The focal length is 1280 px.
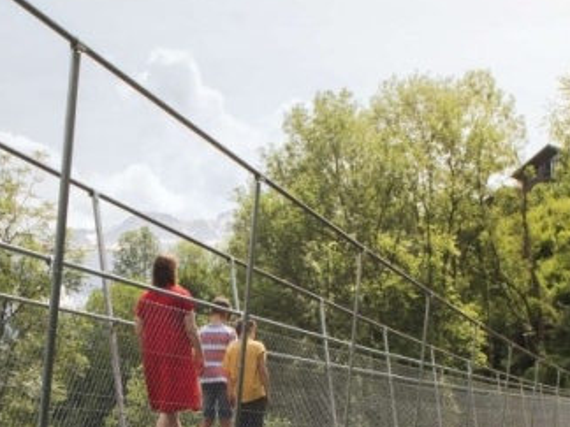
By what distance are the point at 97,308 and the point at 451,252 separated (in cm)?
3258

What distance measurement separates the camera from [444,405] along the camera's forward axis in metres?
11.1

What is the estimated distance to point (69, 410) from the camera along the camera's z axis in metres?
5.06

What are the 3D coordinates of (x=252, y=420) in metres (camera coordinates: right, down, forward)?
(-0.17, 1.10, 6.81)

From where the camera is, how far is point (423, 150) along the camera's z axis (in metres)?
39.8

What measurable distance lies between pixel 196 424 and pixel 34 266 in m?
1.30

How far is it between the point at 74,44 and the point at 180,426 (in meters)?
2.53

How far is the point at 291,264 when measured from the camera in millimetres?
37836

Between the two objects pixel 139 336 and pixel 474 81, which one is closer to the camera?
pixel 139 336

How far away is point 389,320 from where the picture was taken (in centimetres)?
3663

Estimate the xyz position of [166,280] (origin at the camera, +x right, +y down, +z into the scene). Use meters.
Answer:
(-0.54, 0.30, 5.75)

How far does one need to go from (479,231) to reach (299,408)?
33.6 m

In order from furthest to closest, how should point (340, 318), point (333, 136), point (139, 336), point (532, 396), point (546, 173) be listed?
point (546, 173) > point (333, 136) > point (340, 318) > point (532, 396) > point (139, 336)

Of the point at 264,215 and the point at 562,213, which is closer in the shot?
the point at 264,215

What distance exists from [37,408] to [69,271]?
810 mm

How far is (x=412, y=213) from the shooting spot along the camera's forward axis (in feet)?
129

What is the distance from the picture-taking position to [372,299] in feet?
119

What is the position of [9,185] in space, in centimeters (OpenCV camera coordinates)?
(-455, -46, 2093)

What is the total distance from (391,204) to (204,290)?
270 inches

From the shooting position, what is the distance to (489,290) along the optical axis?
4182cm

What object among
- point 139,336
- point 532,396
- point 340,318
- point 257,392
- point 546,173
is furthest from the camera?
point 546,173

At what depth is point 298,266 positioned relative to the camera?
1485 inches

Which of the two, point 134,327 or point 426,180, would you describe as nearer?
point 134,327
